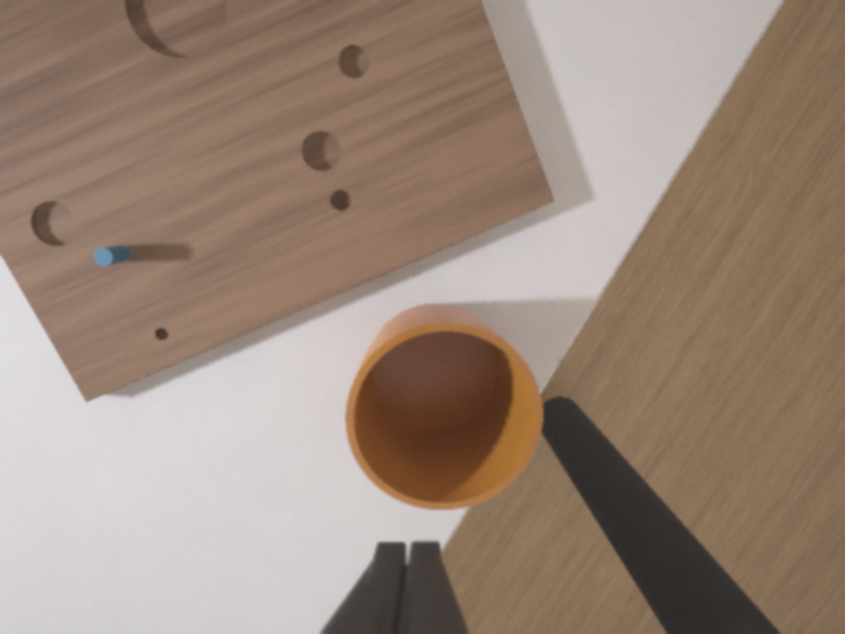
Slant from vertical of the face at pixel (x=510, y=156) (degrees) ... 90°
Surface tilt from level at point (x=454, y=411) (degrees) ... 0°
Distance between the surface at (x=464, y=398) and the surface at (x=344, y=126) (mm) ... 119 mm
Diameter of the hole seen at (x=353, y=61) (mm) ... 12 mm
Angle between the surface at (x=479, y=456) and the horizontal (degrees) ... 86°
